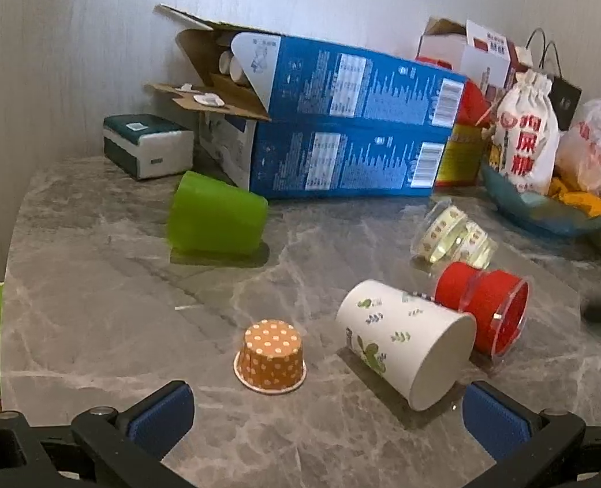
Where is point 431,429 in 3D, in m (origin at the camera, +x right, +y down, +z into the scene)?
(0.085, 0.120, 0.253)

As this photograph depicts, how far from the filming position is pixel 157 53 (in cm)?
61.4

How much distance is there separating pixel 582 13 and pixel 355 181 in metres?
0.86

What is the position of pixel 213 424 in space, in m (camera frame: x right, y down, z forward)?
(-0.053, 0.106, 0.237)

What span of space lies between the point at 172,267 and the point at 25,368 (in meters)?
0.17

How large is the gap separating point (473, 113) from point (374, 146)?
0.776ft

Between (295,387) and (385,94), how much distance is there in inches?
16.08

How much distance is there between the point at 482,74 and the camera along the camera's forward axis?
2.592ft

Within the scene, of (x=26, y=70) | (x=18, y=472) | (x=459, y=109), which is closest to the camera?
(x=18, y=472)

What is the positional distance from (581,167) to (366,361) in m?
0.53

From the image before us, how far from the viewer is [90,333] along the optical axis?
28.6 cm

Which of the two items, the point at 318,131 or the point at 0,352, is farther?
the point at 318,131

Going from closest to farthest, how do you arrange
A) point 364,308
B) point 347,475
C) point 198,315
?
point 347,475 < point 364,308 < point 198,315

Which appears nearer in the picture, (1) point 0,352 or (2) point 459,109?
(1) point 0,352

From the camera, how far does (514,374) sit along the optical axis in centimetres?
31.1

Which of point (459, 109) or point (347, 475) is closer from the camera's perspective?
point (347, 475)

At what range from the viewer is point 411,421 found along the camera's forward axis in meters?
0.26

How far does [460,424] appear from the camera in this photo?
25.8 cm

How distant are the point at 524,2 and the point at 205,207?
1.08 m

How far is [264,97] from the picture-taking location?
18.25 inches

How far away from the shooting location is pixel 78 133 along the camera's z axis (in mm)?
606

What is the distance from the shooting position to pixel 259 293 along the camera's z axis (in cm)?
36.4

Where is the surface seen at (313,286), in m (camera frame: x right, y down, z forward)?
(0.012, 0.039, 0.386)
